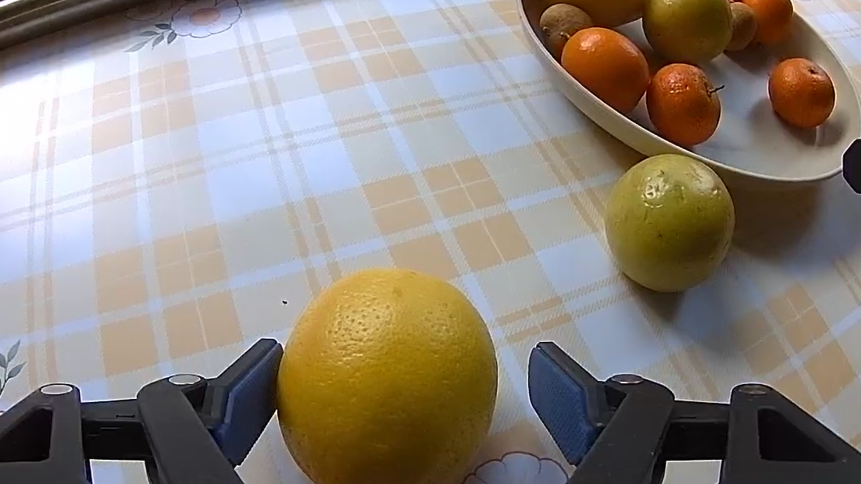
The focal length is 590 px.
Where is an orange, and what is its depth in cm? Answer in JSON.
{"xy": [599, 58], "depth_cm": 22.4}
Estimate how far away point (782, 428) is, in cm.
7.6
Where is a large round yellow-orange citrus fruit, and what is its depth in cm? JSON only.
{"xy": [386, 382], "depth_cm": 11.6}
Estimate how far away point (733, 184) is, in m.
0.206
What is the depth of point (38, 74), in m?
0.256
